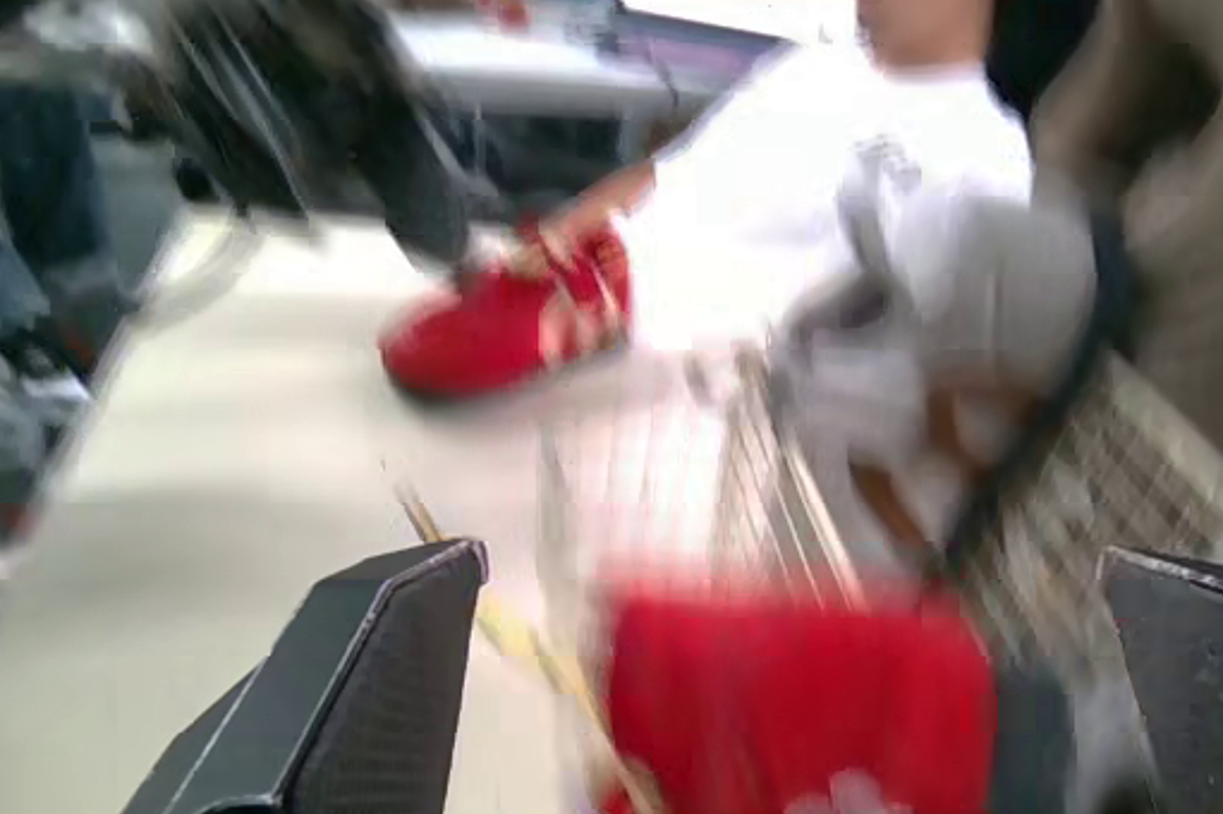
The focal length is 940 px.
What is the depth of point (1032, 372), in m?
0.226
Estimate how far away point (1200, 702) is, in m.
0.084
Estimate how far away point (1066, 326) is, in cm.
21.8
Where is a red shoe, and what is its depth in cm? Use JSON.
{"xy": [515, 326], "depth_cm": 50.9}
